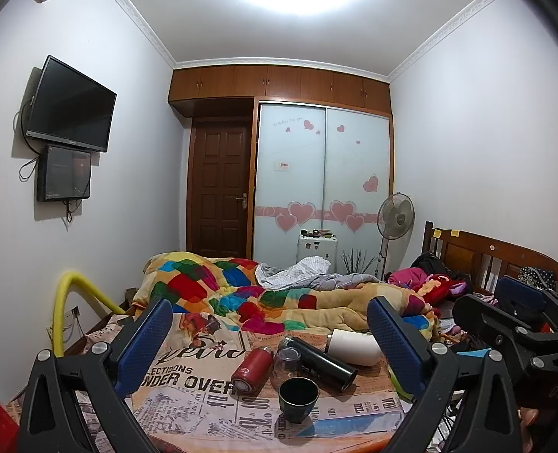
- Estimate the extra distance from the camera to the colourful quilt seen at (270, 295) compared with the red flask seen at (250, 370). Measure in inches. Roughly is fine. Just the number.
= 25
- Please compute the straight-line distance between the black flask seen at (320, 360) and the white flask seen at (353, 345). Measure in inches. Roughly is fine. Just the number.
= 4
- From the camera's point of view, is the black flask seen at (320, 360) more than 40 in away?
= No.
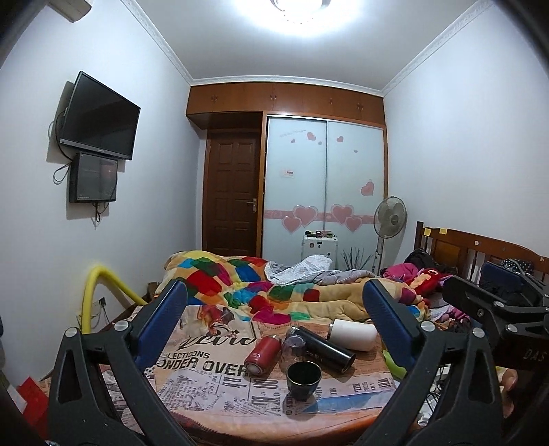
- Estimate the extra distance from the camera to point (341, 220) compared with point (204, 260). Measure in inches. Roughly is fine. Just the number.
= 50
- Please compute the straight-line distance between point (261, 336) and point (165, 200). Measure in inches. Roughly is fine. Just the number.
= 75
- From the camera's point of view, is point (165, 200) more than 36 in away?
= Yes.
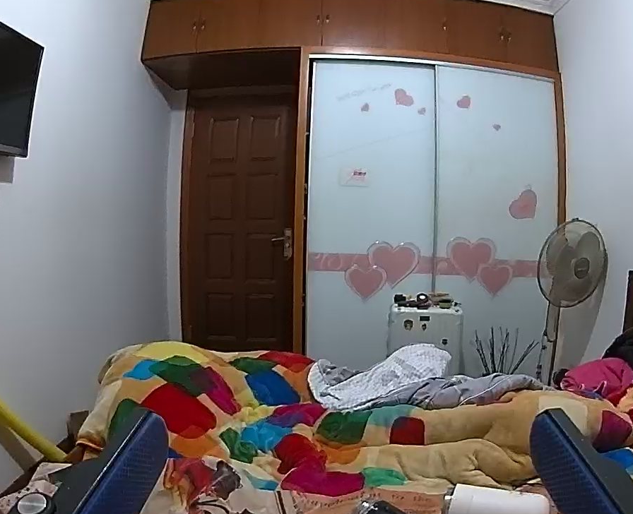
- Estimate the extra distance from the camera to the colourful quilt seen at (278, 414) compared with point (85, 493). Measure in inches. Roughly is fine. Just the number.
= 39
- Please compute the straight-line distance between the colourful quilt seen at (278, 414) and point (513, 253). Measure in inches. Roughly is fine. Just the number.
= 70
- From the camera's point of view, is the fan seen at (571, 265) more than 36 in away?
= Yes.
